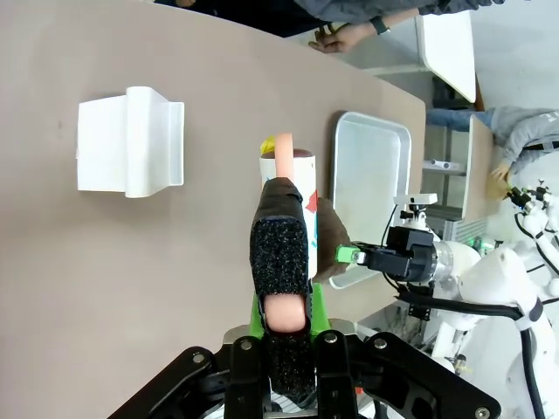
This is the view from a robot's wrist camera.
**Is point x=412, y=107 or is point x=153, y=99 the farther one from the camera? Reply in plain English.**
Point x=412, y=107 is deeper.

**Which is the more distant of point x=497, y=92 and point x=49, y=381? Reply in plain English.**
Point x=497, y=92.

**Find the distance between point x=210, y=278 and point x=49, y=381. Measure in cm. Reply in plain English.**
That's roughly 29.9 centimeters.

